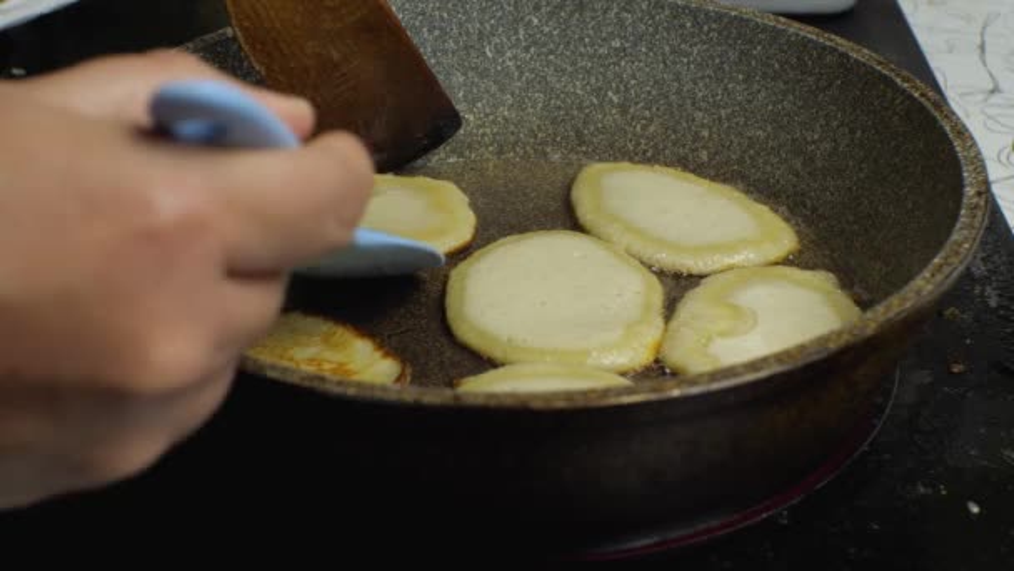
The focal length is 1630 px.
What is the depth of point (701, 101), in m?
0.627
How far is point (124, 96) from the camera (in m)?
0.357
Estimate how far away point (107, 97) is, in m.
0.356
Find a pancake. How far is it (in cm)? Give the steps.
Location: (679, 219)
Edges: (571, 191), (796, 249)
Span in pixels = √((796 - 571)² + (249 - 191)²) = 232 px
Actual span ≈ 8.2 cm
Distance from the camera = focal length · actual span / span in pixels = 1630 · 8.2 / 232 = 57.6 cm
